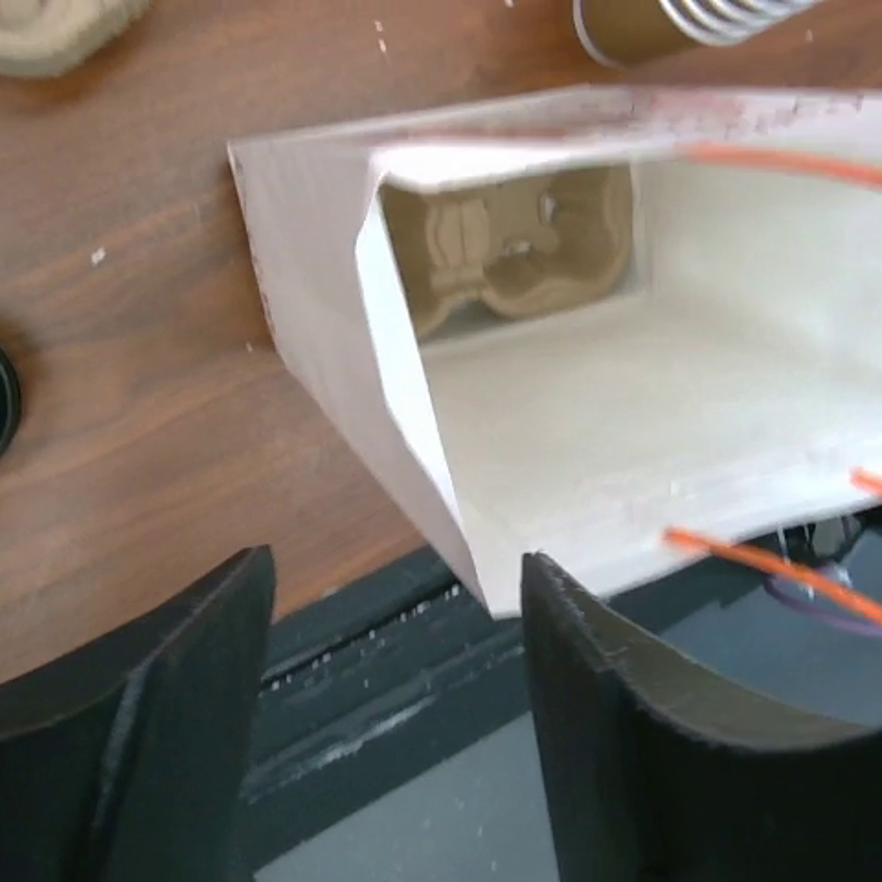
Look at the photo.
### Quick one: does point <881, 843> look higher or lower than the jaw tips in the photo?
Lower

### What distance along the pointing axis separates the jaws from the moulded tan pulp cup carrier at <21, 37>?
Approximately 23.5 centimeters

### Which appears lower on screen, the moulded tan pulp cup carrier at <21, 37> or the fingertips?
The fingertips

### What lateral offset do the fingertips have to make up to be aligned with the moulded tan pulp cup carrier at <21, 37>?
Left by 15.8 centimeters

